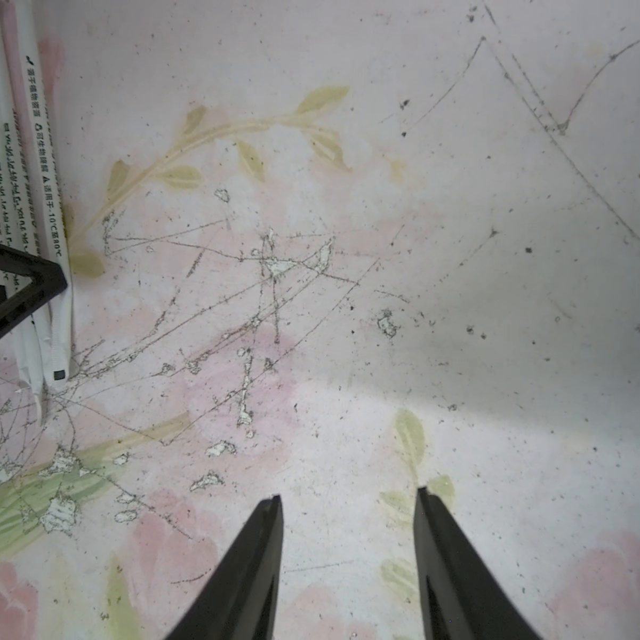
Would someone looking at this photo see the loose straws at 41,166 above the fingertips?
yep
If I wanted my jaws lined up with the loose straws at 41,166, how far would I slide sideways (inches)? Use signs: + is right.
-7.7
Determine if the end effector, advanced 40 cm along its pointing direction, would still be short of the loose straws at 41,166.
nope
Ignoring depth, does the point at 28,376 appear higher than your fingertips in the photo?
yep
